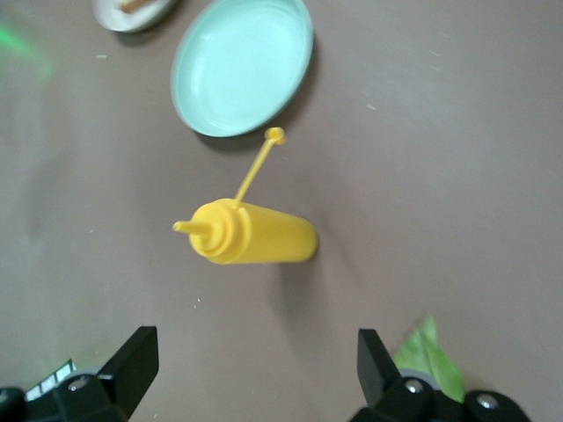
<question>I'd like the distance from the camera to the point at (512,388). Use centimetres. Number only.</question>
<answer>26.2</answer>
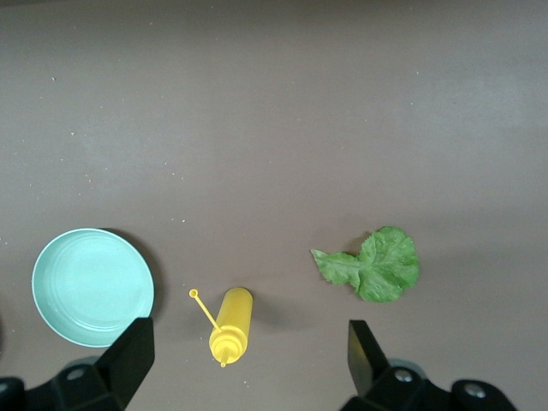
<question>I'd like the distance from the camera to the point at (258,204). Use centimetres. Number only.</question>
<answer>52.7</answer>
